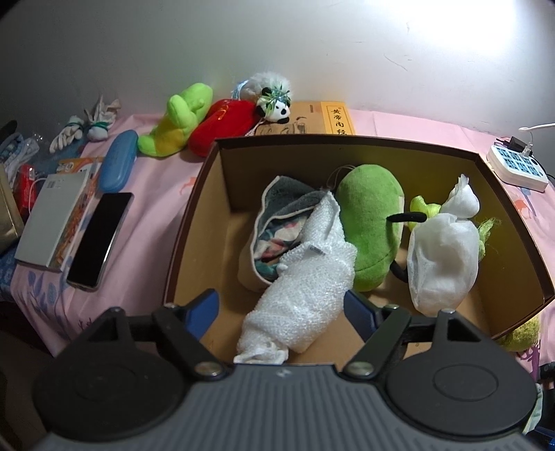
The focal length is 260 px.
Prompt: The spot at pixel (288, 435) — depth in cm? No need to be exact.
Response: 4 centimetres.

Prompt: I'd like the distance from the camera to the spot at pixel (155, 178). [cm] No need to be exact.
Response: 40 centimetres.

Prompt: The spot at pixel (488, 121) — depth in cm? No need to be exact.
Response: 47 centimetres.

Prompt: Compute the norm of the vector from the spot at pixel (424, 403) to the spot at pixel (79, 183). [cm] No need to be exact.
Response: 56 centimetres.

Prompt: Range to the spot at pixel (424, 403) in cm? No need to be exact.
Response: 4 centimetres.

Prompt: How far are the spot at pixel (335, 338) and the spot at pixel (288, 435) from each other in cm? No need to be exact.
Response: 21 centimetres.

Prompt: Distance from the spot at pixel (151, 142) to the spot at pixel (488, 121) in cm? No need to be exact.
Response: 79 centimetres.

